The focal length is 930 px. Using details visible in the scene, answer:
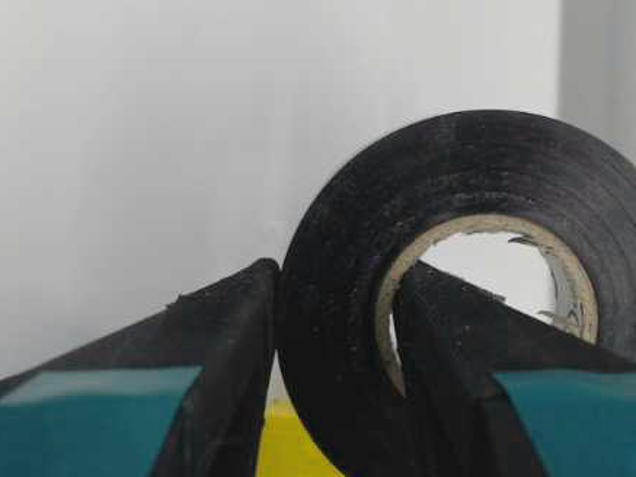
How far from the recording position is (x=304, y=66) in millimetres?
241

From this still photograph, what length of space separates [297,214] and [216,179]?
0.92 inches

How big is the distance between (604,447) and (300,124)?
6.69 inches

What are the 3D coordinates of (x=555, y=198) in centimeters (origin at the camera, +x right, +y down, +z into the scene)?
(3.6, -0.6, 13.9)

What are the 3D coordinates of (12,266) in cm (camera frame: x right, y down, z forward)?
(-8.2, 0.8, 24.7)

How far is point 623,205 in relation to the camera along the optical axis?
0.458 ft

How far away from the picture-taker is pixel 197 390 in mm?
98

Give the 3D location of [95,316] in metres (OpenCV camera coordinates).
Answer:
(-0.059, 0.021, 0.244)

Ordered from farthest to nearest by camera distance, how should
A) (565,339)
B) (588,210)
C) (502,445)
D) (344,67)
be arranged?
1. (344,67)
2. (588,210)
3. (565,339)
4. (502,445)

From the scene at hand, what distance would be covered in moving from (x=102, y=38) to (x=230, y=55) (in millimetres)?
35

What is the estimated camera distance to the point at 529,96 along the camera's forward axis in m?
0.235

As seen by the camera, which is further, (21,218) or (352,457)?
(21,218)

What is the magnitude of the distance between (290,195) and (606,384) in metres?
0.156

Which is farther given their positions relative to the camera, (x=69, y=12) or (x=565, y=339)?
(x=69, y=12)

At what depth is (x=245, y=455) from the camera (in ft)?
0.461

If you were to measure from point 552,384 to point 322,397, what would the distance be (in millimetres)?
60

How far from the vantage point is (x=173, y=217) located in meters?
0.243

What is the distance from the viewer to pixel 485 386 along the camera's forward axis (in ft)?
0.303

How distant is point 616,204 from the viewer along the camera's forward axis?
0.140 meters

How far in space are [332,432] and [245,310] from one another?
1.05 inches

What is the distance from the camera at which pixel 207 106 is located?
243 millimetres

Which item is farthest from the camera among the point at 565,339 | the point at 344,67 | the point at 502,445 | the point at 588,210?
the point at 344,67

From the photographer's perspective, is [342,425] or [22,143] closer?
[342,425]
